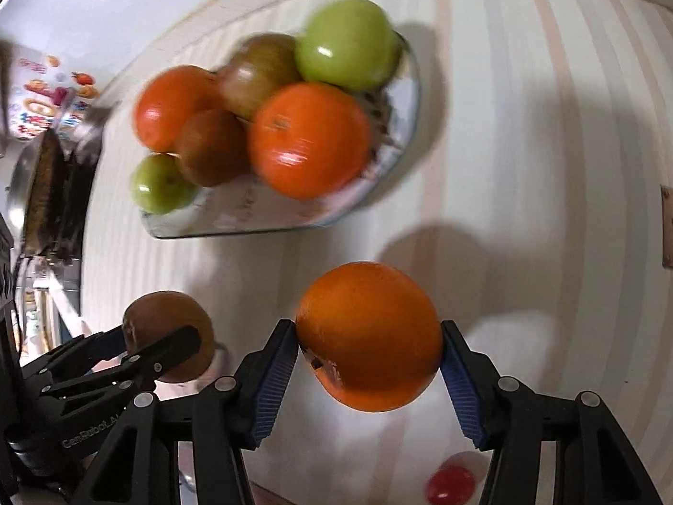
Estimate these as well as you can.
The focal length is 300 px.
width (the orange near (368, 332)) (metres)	0.051
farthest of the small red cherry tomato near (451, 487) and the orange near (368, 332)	small red cherry tomato
